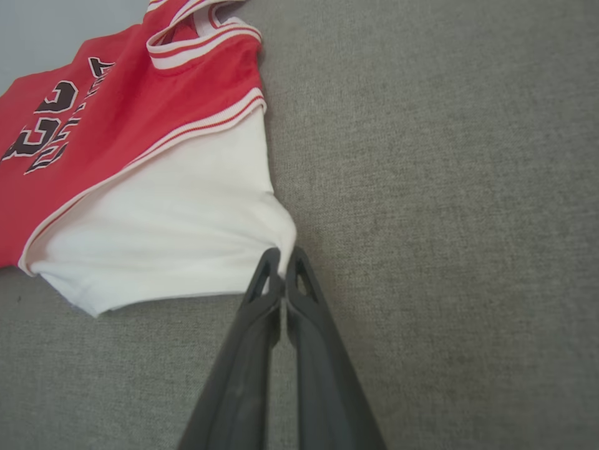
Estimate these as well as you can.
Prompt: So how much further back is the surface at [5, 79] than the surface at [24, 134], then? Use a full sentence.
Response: Behind the surface at [24, 134], at a greater camera distance, sits the surface at [5, 79], by 33.2 cm.

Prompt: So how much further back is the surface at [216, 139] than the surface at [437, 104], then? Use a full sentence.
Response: Behind the surface at [437, 104], at a greater camera distance, sits the surface at [216, 139], by 2.8 cm.

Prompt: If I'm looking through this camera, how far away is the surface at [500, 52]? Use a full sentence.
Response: In camera coordinates, the surface at [500, 52] has a depth of 13.8 cm.

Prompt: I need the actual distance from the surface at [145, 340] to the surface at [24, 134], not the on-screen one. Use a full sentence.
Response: Measured in 3D, the distance from the surface at [145, 340] to the surface at [24, 134] is 23.3 cm.

